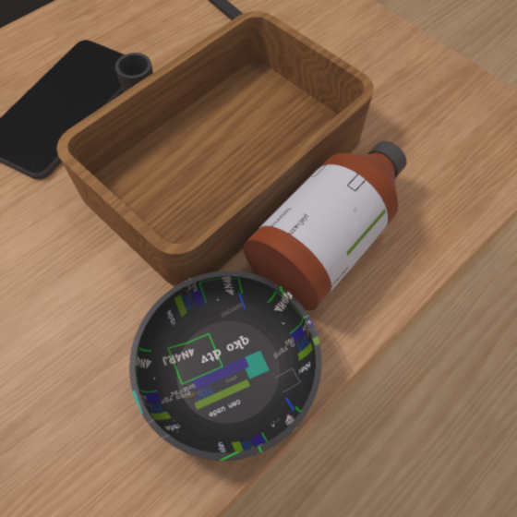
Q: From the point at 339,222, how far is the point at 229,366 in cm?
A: About 12.7 cm
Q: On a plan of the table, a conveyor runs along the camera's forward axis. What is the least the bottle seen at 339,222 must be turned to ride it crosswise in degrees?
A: About 50 degrees
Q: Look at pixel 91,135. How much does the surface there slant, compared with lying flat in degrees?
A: About 90 degrees
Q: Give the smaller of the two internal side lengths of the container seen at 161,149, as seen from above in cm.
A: About 13.1 cm
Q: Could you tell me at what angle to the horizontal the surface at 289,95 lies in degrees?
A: About 0 degrees
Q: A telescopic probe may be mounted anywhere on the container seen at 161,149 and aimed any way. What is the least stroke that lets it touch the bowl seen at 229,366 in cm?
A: About 0.9 cm
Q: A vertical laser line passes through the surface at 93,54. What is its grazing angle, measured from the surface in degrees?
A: About 90 degrees
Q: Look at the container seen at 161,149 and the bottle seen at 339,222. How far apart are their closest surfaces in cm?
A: About 0.8 cm
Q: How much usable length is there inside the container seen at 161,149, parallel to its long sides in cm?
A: About 21.3 cm
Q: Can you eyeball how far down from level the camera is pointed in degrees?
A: About 63 degrees
